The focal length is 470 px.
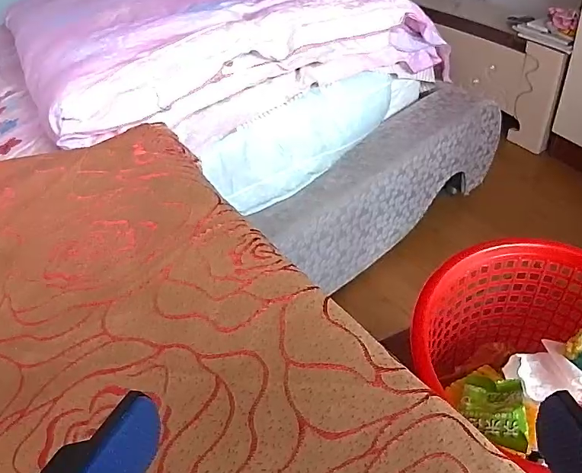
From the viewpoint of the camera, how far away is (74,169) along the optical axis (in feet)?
1.226

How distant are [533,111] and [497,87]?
15.6cm

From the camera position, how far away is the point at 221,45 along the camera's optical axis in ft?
2.407

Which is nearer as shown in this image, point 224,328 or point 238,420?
point 238,420

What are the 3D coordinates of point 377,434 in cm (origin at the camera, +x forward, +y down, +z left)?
(18.8, 8.6, -3.6)

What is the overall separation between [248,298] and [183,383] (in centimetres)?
6.0

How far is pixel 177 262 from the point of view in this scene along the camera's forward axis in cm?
27.8

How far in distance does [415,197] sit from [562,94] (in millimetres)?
745

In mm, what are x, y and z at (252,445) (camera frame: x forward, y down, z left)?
(189, 90, 18)

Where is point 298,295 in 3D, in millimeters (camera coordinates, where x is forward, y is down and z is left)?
(252, 31, -4)

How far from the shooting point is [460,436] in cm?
18.3

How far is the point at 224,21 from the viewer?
30.24 inches

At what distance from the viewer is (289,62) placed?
2.656 ft

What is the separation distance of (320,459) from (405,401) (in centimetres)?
4.8

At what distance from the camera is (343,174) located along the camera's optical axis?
0.931m

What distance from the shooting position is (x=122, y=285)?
10.50 inches

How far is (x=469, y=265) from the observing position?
0.335 metres

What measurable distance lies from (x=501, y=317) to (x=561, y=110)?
1303mm

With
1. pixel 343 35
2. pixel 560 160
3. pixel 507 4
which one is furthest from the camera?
pixel 507 4

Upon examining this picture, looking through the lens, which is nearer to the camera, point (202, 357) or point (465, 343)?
point (202, 357)

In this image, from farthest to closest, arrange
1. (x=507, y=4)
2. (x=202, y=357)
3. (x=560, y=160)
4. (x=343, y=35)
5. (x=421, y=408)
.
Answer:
(x=507, y=4)
(x=560, y=160)
(x=343, y=35)
(x=202, y=357)
(x=421, y=408)

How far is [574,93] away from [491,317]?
1.284 metres

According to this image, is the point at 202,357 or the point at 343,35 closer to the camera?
the point at 202,357
